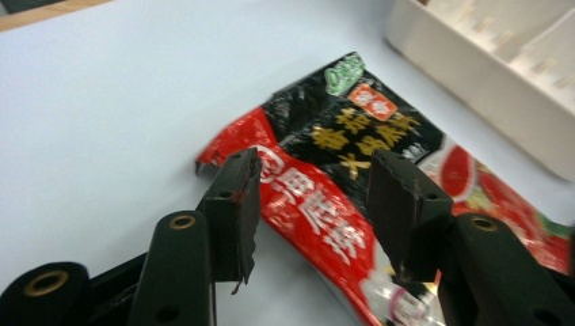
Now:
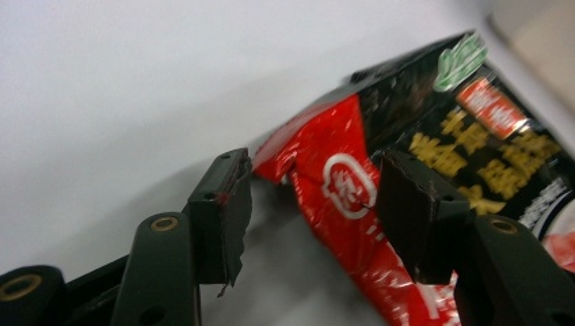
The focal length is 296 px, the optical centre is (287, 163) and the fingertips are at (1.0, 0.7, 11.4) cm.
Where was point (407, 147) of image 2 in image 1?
[308, 136]
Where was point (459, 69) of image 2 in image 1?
[345, 80]
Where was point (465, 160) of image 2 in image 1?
[348, 139]
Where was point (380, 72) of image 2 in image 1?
[284, 89]
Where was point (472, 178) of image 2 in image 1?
[353, 148]
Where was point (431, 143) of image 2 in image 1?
[324, 130]
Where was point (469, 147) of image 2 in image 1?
[354, 131]
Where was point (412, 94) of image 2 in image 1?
[309, 100]
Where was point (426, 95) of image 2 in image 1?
[321, 100]
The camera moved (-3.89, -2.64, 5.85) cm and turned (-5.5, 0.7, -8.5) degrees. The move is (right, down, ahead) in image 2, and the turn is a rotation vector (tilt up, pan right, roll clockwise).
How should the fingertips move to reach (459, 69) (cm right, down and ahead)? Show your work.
Same point in image 1: (345, 80)
Lens distortion: small
Corrected for the turn = (345, 80) rotated by (5.5, -0.7, 8.5) degrees = (357, 58)
Shift in x = 357 - 459 = -102 px
Pixels from centre = 357 - 287 = 70 px
Depth = (focal length * move right - pixels from centre * move ahead) / shift = (296 * (-3.89) - 70 * 5.85) / (-102) = (-1151.44 - 409.5) / (-102) = -1560.94 / (-102) = 15.3 cm
Right of the camera = (x - centre x) * depth / focal length = (459 - 287) * 15.3 / 296 = 8.9 cm
Down from the camera = (y - centre y) * depth / focal length = (69 - 163) * 15.3 / 296 = -4.9 cm
Offset = (right, down, depth) - fingertips = (8.9, -4.9, 15.3) - (1.0, 0.7, 11.4) = (7.9, -5.6, 3.9) cm
Would the fingertips close on that exact spot? no
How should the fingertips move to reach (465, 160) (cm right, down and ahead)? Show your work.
Same point in image 1: (348, 139)
Lens distortion: small
Corrected for the turn = (348, 139) rotated by (5.5, -0.7, 8.5) degrees = (350, 119)
Shift in x = 350 - 465 = -115 px
Pixels from centre = 350 - 287 = 63 px
Depth = (focal length * move right - pixels from centre * move ahead) / shift = (296 * (-3.89) - 63 * 5.85) / (-115) = (-1151.44 - 368.55) / (-115) = -1519.99 / (-115) = 13.2 cm
Right of the camera = (x - centre x) * depth / focal length = (465 - 287) * 13.2 / 296 = 7.9 cm
Down from the camera = (y - centre y) * depth / focal length = (160 - 163) * 13.2 / 296 = -0.1 cm
Offset = (right, down, depth) - fingertips = (7.9, -0.1, 13.2) - (1.0, 0.7, 11.4) = (6.9, -0.8, 1.8) cm
Would the fingertips close on that exact spot? no
